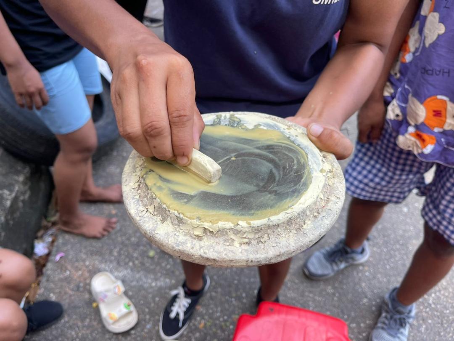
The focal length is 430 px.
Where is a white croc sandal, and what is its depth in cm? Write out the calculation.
Pixel: (113, 303)
Edge pixels: (98, 273), (126, 330)
Size in pixels = √((126 - 98)² + (330 - 273)²) = 64 px
True size ≈ 18.8 cm
Distance from the camera = focal length × true size / size in pixels = 430 × 18.8 / 64 = 126.3 cm
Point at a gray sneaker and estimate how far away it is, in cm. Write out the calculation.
Pixel: (333, 260)
Edge pixels: (302, 270), (368, 249)
Size in pixels = √((368 - 302)² + (270 - 249)²) = 69 px
True size ≈ 22.3 cm
Distance from the camera = focal length × true size / size in pixels = 430 × 22.3 / 69 = 139.0 cm
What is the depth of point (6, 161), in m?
1.379
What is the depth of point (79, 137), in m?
1.284
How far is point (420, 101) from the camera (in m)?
1.020
